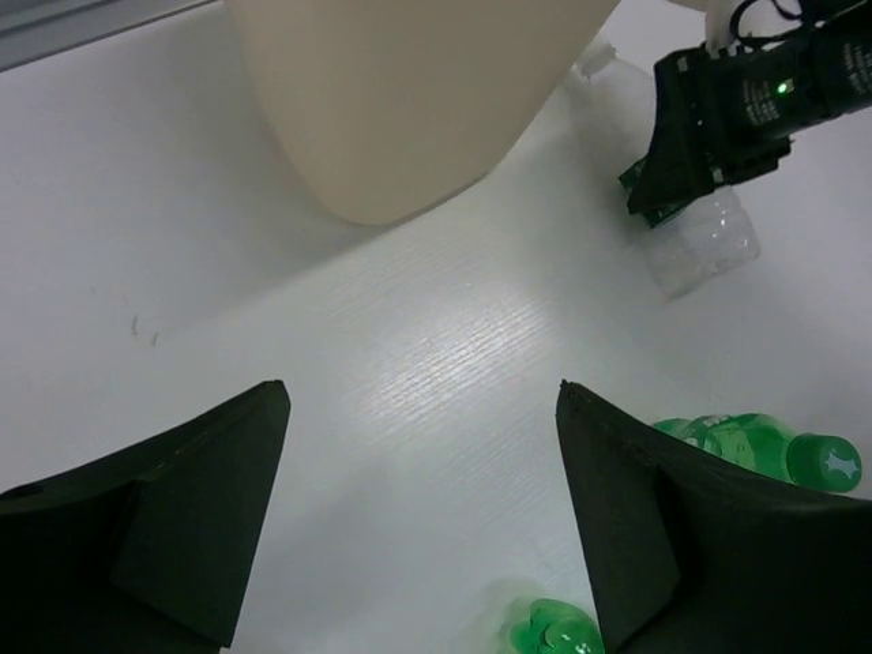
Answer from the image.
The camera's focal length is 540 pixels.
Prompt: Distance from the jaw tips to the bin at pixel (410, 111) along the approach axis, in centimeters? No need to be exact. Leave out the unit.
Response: 17

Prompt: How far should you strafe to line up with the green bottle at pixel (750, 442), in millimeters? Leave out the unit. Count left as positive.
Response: -193

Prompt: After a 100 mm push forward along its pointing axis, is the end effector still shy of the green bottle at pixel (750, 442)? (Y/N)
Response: N

